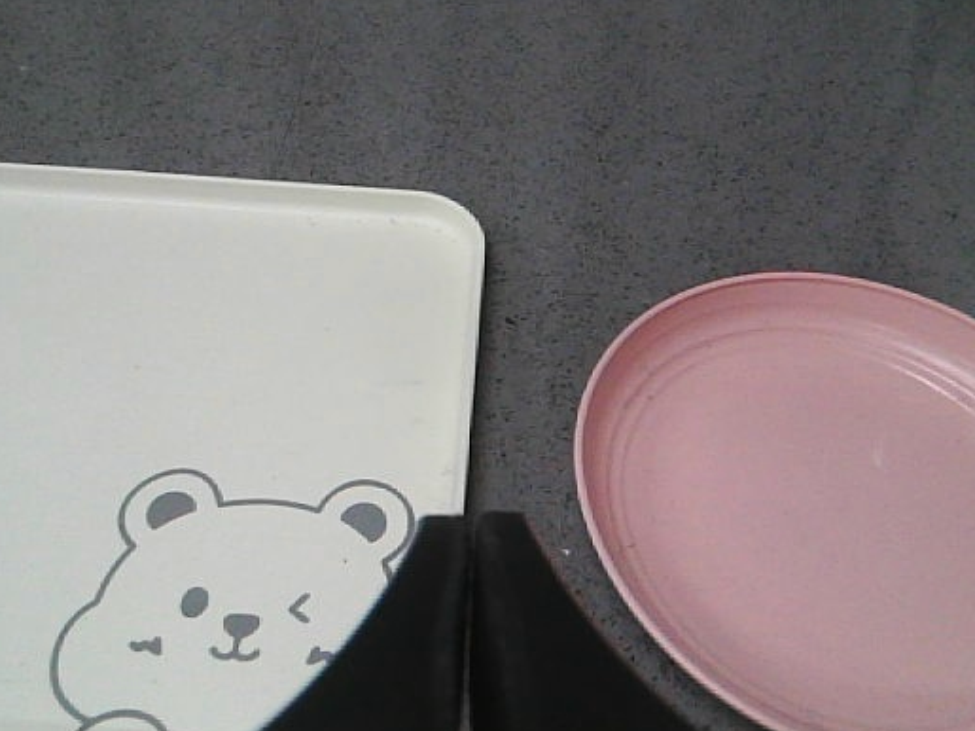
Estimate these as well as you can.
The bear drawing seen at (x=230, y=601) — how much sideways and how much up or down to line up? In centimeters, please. Lining up the fingers on the bear drawing seen at (x=230, y=601) means moving them 8.0 centimetres to the left and 12.1 centimetres down.
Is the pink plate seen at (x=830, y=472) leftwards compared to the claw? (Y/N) N
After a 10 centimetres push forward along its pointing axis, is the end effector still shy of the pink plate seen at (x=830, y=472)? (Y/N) Y
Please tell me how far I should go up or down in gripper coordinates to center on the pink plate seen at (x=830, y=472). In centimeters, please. For the arm to point straight at the pink plate seen at (x=830, y=472), its up/down shift in the tool frame is 9.9 centimetres down.
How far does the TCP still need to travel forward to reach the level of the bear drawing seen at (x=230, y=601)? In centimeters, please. In the pointing direction, the distance still to close between the jaws and the bear drawing seen at (x=230, y=601) is 16.3 centimetres.
